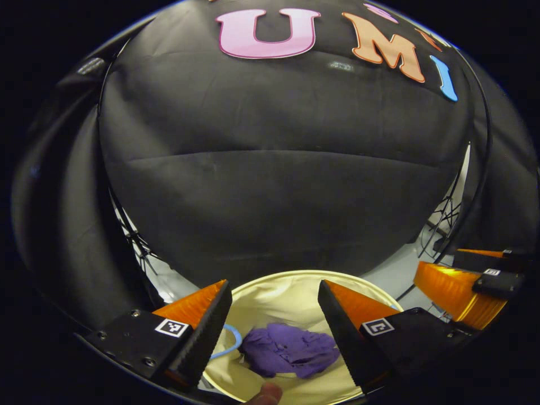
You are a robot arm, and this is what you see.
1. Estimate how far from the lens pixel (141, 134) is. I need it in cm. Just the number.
31.5
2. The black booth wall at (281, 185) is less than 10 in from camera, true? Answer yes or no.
no
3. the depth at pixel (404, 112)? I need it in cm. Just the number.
35.5
